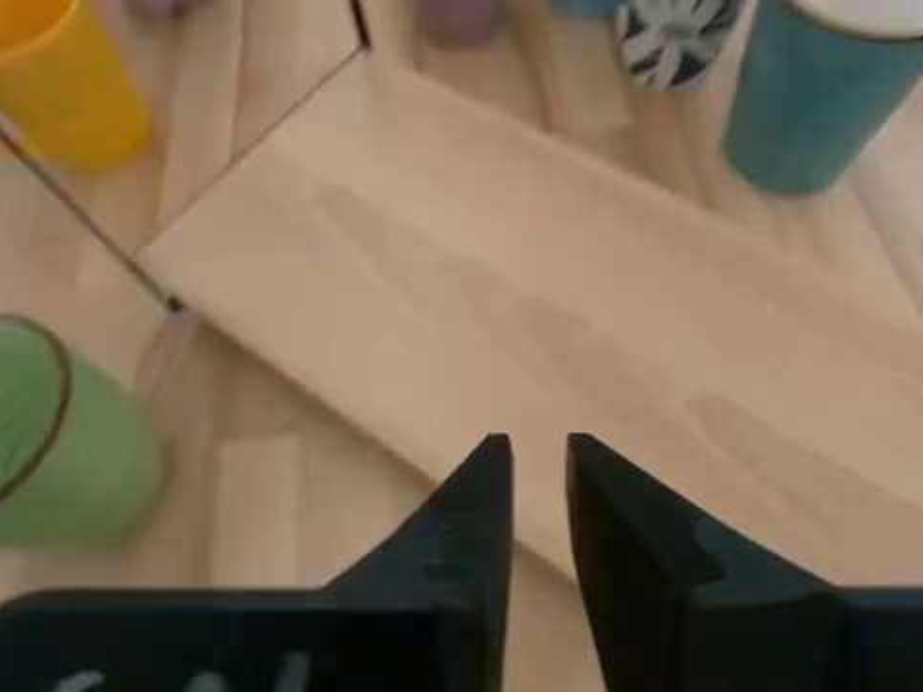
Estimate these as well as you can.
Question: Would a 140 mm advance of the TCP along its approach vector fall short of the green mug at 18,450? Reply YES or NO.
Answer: NO

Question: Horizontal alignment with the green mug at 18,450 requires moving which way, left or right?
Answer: left

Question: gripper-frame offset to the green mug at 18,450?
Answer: left: 185 mm, down: 59 mm and forward: 105 mm

